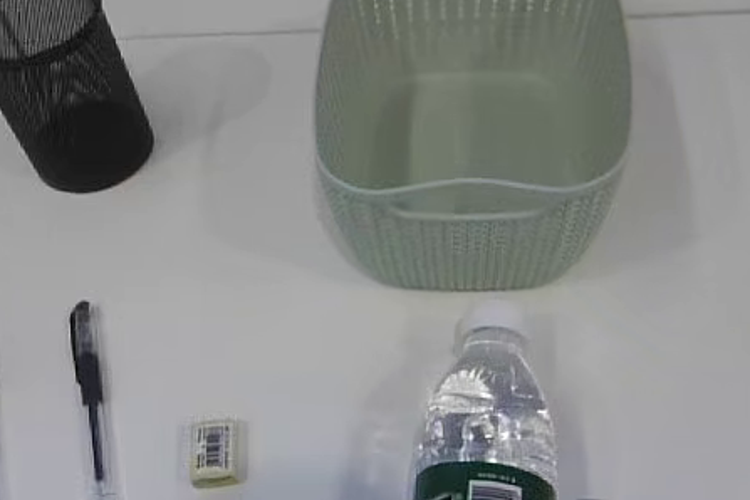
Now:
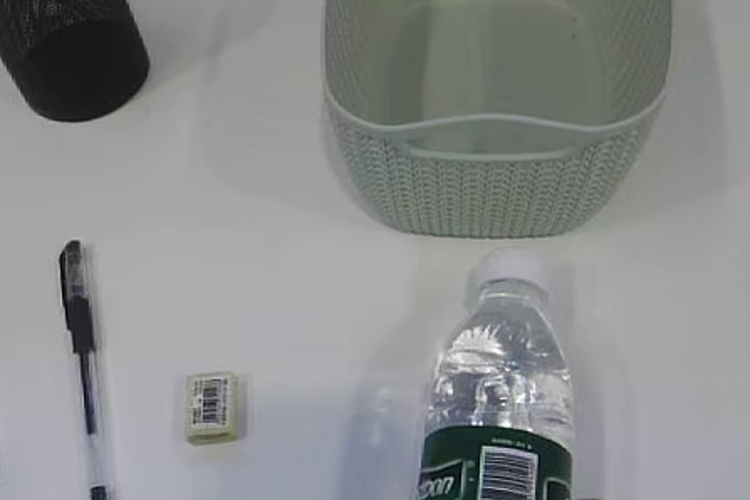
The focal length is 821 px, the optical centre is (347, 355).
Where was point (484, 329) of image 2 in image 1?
[469, 374]
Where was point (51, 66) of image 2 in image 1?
[63, 141]
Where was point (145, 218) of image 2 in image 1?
[150, 279]
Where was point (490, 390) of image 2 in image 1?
[476, 429]
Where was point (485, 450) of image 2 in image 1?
[472, 484]
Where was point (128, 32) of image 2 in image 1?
[134, 110]
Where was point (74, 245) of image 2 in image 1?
[84, 305]
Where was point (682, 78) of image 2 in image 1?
[647, 142]
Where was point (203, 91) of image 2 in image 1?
[204, 162]
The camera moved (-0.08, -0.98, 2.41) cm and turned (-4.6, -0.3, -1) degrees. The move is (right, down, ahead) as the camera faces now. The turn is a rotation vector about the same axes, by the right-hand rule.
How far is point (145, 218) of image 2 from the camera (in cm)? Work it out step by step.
Same point in image 1: (150, 279)
Lens distortion: small
Corrected for the turn = (150, 279) rotated by (4.6, 0.3, 1) degrees = (154, 209)
Disparity in x = 154 − 145 = 9 px, too small to triangulate
Depth by eye ≈ 45.2 cm
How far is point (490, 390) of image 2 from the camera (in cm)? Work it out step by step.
Same point in image 1: (476, 429)
Lens distortion: small
Corrected for the turn = (476, 429) rotated by (4.6, 0.3, 1) degrees = (479, 365)
Disparity in y = 365 − 390 = -25 px
Pixels from centre = 365 − 355 = 10 px
Depth = (focal length × move down − pixels from centre × move ahead) / disparity = (821 × (-0.98) − 10 × 2.41) / (-25) = (-804.58 − 24.1) / (-25) = -828.68 / (-25) = 33.1 cm
